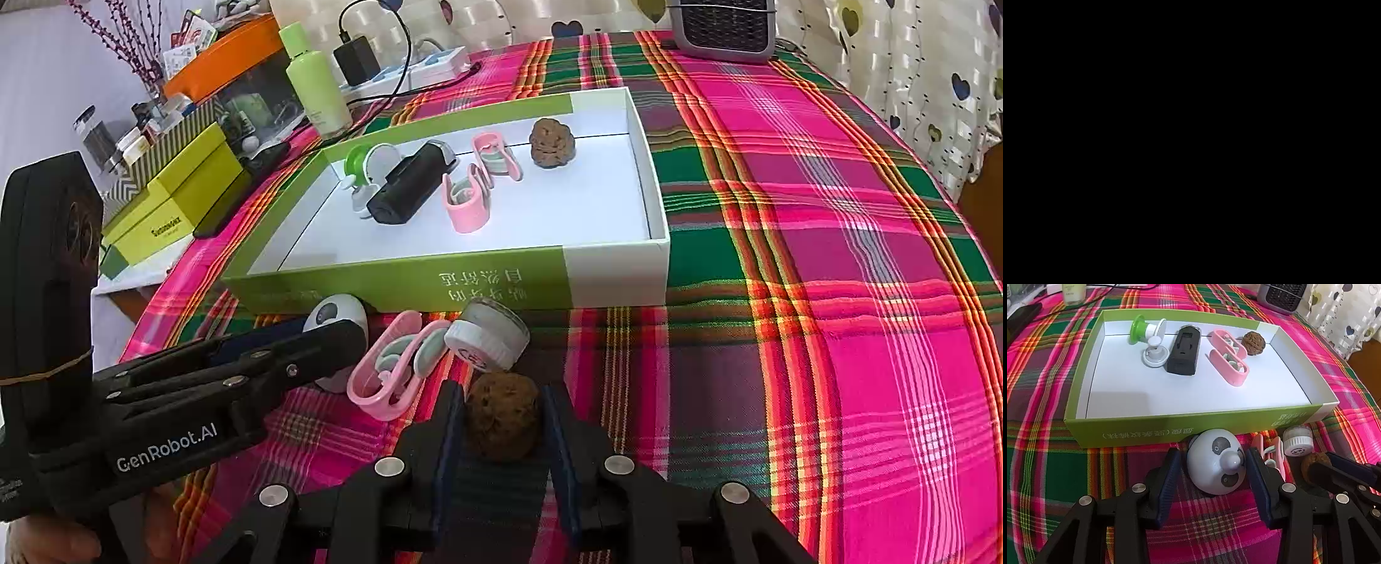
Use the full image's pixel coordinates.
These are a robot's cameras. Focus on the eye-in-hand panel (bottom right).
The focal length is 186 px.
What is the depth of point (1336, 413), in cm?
21.0
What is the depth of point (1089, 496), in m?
0.065
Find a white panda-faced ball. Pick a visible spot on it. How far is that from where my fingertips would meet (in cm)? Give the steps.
Where the fingertips would meet: pixel (1212, 453), depth ≈ 13.1 cm
White panda-faced ball: pixel (1217, 460), depth ≈ 11.0 cm
Ahead = object depth - fingertip depth = 11.0 - 13.1 = -2.1 cm
Right of the fingertips ≈ 0.3 cm
Down from the fingertips ≈ 0.0 cm
Straight-line distance = √(ahead² + right² + down²) = √((-2.1)² + 0.3² + 0.0²) = 2.1 cm
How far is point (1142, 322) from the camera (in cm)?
16.9
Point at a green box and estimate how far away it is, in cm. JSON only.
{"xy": [1140, 432], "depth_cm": 10.7}
